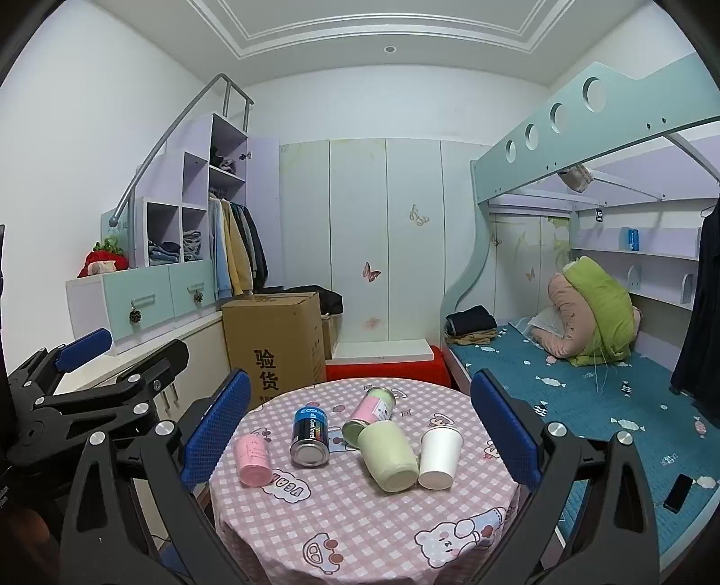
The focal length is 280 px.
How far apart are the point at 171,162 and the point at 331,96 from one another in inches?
52.08

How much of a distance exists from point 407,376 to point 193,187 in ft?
5.467

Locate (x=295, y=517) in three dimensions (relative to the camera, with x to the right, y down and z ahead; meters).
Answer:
(-0.089, 0.313, 0.287)

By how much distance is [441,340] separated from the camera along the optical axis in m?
1.888

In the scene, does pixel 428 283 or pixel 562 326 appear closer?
pixel 562 326

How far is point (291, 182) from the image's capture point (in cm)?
183.2

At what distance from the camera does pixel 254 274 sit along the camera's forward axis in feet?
5.548

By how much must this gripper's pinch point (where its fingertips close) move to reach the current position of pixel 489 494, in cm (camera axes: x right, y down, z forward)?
(18.9, 25.9, 16.5)

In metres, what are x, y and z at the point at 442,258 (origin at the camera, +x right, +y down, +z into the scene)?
(0.576, -0.235, 1.859)

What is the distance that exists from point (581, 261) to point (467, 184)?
0.949 metres

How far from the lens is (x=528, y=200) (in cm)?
169.3

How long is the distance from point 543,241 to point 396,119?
1.431 m

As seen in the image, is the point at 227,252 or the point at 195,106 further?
the point at 195,106

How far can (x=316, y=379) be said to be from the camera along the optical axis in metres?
1.348

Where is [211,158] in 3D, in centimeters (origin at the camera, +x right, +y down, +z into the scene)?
(-91.6, -83.4, 140.6)

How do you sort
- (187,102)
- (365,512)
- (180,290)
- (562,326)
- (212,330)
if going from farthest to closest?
(187,102) > (562,326) > (212,330) > (180,290) > (365,512)

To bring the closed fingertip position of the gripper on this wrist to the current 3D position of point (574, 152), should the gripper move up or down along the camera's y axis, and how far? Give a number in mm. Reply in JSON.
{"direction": "up", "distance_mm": 523}

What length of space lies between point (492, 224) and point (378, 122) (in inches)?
43.79

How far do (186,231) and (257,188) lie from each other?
65.5cm

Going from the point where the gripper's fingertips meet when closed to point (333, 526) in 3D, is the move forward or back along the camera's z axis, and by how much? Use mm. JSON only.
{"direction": "forward", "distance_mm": 144}

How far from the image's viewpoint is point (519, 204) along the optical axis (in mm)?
1708

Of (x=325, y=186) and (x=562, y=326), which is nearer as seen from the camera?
(x=562, y=326)

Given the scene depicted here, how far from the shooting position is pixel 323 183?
182.5cm

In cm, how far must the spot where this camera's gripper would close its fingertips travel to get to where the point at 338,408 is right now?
52.2

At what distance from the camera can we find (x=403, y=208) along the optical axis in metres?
1.824

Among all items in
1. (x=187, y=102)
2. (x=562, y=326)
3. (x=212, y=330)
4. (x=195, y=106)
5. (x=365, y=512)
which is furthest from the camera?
(x=195, y=106)

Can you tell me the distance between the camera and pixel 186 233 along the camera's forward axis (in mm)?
1210
